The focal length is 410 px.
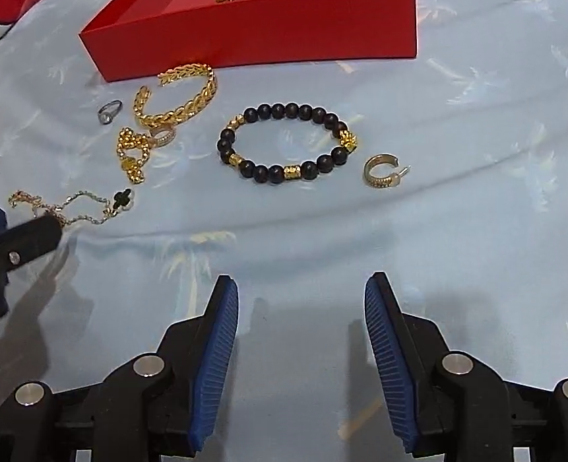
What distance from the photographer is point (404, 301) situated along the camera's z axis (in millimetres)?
146

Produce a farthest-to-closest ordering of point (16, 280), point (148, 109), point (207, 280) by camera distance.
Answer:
point (148, 109) → point (16, 280) → point (207, 280)

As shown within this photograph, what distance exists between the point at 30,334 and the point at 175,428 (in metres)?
0.152

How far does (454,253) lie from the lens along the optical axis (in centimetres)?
15.1

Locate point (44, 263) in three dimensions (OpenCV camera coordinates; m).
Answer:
(-0.133, 0.021, 0.199)

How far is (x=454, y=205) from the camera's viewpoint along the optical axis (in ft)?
0.528

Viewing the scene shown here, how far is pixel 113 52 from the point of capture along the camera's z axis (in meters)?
0.263

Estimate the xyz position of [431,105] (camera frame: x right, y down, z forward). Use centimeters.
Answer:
(7.9, -6.6, 20.0)

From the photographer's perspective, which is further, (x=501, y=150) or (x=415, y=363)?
(x=501, y=150)

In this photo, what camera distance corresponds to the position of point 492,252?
147mm

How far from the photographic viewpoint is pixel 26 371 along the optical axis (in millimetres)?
164

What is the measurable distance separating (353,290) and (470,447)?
0.098m

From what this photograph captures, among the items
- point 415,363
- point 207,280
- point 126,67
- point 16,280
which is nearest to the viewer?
point 415,363

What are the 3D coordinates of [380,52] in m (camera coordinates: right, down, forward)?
(0.059, -0.108, 0.227)

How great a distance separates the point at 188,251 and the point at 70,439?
0.385 feet

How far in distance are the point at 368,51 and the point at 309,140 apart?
0.254 feet

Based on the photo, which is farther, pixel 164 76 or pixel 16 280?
pixel 164 76

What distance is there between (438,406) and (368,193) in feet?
0.390

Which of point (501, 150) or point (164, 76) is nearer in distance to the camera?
point (501, 150)

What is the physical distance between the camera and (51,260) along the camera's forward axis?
19.9 cm

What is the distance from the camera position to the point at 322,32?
0.223 meters

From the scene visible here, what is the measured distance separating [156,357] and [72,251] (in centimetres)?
14.4

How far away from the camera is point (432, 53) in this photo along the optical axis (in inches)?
8.86
